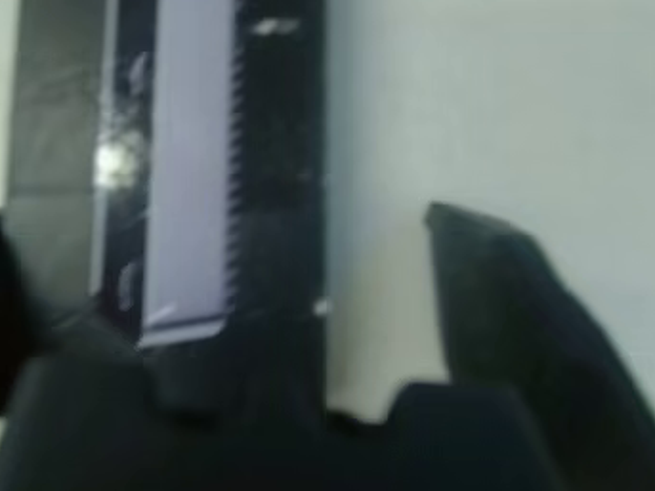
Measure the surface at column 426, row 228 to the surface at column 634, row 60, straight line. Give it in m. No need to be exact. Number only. 0.06
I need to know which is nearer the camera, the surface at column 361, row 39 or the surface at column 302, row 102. surface at column 302, row 102
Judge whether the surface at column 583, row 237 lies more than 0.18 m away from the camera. nope
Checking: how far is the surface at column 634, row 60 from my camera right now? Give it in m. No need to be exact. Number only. 0.14
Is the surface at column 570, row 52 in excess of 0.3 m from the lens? nope
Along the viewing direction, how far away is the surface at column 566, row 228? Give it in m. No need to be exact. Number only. 0.13
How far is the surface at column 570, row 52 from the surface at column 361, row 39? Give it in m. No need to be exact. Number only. 0.05
